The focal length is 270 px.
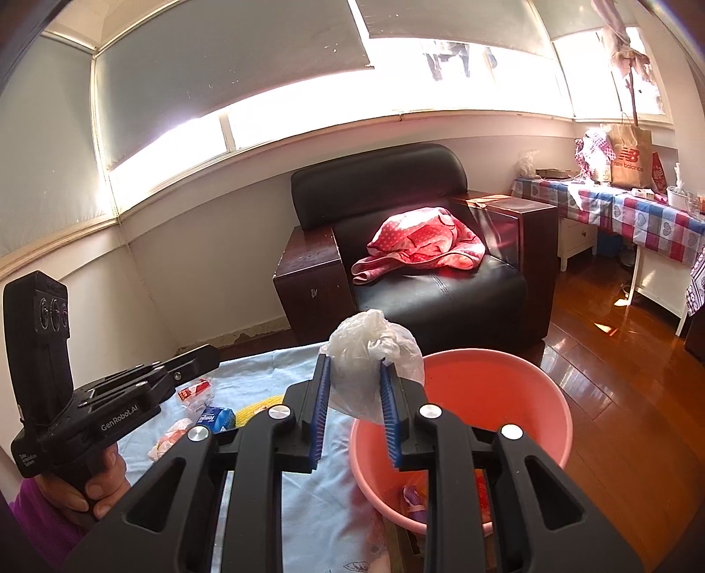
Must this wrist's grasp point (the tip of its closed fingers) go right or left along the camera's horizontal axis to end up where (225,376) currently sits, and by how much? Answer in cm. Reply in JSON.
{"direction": "left", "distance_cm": 22.9}

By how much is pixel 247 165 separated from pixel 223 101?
14.99 inches

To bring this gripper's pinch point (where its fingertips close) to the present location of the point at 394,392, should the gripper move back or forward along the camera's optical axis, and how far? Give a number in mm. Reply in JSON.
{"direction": "back", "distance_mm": 41}

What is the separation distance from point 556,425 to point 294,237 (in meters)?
1.03

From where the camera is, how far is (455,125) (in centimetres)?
117.5

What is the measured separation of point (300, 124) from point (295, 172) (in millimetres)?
265

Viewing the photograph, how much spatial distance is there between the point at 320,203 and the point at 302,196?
0.275ft

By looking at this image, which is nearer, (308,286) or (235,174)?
(308,286)

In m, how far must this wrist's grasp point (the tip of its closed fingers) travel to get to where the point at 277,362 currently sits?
0.34

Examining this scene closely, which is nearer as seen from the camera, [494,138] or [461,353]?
[461,353]

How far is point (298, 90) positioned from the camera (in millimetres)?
1063

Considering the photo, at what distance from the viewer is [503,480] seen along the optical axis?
5.0 centimetres

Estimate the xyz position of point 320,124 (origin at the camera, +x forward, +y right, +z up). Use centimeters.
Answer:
(113.4, -16.3, 80.3)

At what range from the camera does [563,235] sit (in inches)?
46.21

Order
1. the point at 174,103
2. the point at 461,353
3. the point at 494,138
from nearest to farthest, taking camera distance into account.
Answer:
the point at 461,353 → the point at 174,103 → the point at 494,138

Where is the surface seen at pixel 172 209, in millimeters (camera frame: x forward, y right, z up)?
(1095, -910, 404)

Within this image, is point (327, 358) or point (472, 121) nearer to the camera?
point (327, 358)

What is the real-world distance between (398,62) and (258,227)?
1165 millimetres

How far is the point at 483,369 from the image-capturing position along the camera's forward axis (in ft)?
1.00

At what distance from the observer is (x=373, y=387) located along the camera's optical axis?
108mm

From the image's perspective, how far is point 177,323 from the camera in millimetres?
1357

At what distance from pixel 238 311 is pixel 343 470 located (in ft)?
4.42

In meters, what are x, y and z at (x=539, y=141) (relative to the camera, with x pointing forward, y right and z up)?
(1.295, 1.247, 0.996)

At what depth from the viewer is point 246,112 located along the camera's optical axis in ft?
3.48

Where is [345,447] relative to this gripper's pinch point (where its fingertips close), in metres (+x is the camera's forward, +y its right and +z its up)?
(0.133, -0.011, -0.135)

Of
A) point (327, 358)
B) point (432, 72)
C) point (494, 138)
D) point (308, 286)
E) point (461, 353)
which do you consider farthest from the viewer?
point (494, 138)

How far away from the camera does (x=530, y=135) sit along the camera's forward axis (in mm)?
1250
